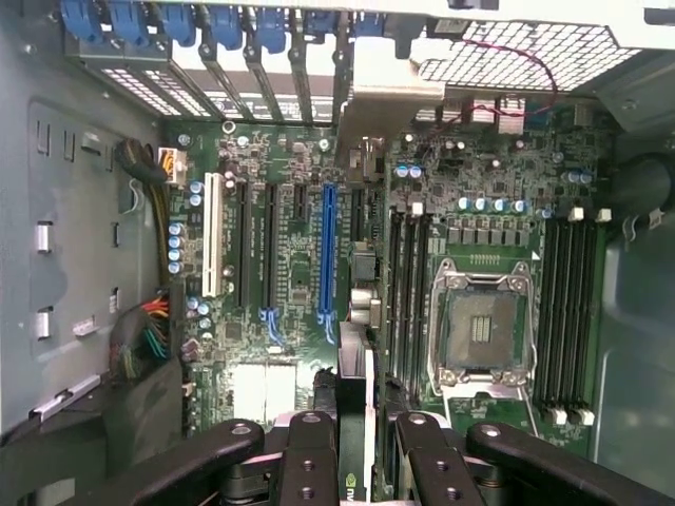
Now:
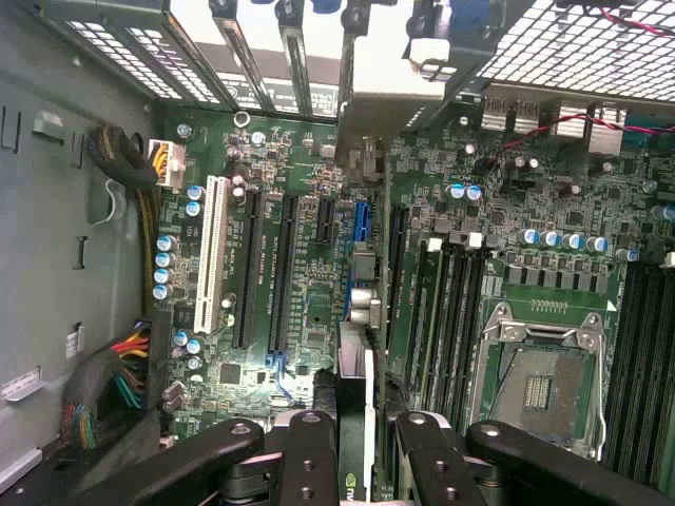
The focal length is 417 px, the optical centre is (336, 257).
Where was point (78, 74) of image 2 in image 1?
[107, 103]
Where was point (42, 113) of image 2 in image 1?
[86, 133]
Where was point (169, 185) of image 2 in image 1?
[176, 182]
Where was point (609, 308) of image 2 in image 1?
[533, 257]
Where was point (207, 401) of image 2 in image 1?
[216, 353]
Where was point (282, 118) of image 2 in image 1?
[260, 124]
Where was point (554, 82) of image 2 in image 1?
[463, 82]
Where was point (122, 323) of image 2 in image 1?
[147, 289]
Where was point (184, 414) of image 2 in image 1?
[199, 365]
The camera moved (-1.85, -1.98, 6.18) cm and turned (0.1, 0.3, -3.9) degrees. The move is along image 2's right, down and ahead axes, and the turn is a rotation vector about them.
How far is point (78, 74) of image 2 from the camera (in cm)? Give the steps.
Same point in image 1: (107, 103)
Lens distortion: small
With the camera's turn undone = (107, 103) rotated by (-0.1, -0.3, 3.9) degrees = (115, 88)
Disparity in x = 115 − 78 = 37 px
Pixels from centre = 115 − 336 = -221 px
Depth = (focal length × move right − pixels from centre × move ahead) ÷ disparity = (417 × (-1.85) − (-221) × 6.18) ÷ 37 = (-771.45 − (-1365.78)) ÷ 37 = 594.33 ÷ 37 = 16.1 cm
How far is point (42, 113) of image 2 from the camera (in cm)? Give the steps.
Same point in image 1: (86, 133)
Lens distortion: small
With the camera's turn undone = (86, 133) rotated by (-0.1, -0.3, 3.9) degrees = (92, 117)
Disparity in x = 92 − 42 = 50 px
Pixels from centre = 92 − 336 = -244 px
Depth = (focal length × move right − pixels from centre × move ahead) ÷ disparity = (417 × (-1.85) − (-244) × 6.18) ÷ 50 = (-771.45 − (-1507.92)) ÷ 50 = 736.47 ÷ 50 = 14.7 cm
